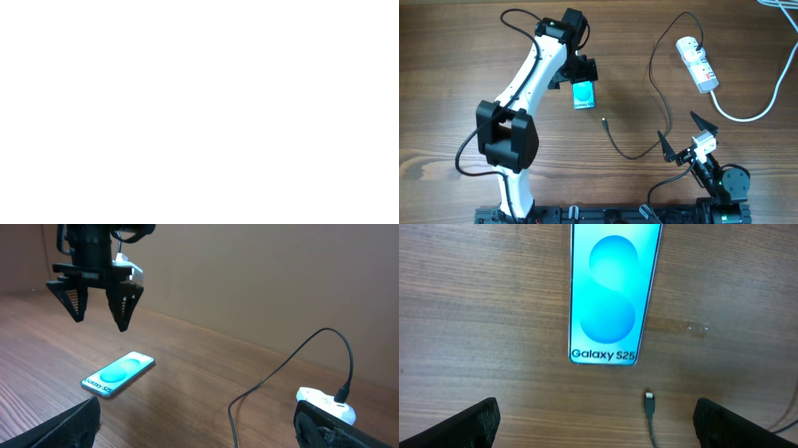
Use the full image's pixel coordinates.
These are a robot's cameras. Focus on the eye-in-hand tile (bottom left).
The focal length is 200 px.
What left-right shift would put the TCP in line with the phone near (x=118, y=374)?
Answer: That's 0.155 m left.
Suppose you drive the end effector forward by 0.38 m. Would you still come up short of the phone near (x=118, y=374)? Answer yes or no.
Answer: no
